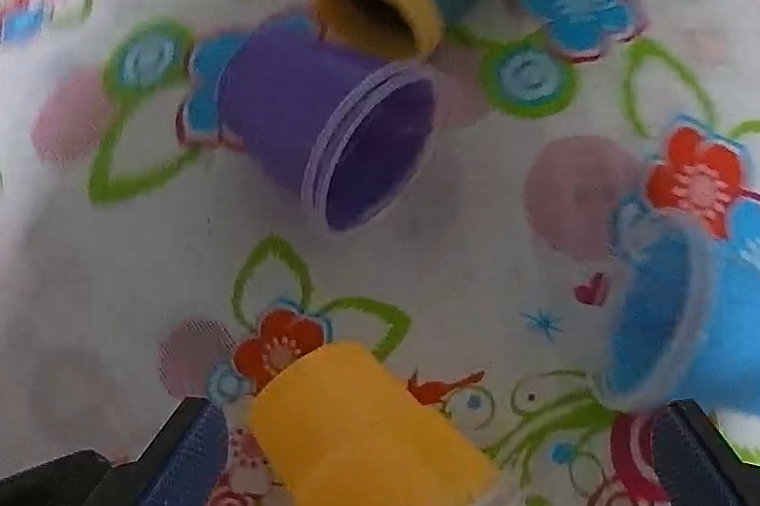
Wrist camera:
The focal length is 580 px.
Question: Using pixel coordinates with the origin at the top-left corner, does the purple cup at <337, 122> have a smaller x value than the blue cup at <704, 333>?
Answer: yes

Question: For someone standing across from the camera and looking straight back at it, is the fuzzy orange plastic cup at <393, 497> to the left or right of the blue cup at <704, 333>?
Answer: right

